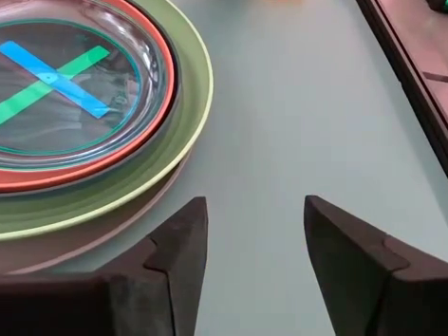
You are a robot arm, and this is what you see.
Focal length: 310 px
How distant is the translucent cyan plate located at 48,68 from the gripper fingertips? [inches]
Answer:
7.4 inches
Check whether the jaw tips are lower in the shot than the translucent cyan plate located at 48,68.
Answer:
yes
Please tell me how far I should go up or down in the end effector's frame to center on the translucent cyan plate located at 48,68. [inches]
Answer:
up: 1.8 inches
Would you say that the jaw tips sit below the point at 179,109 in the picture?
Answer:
yes
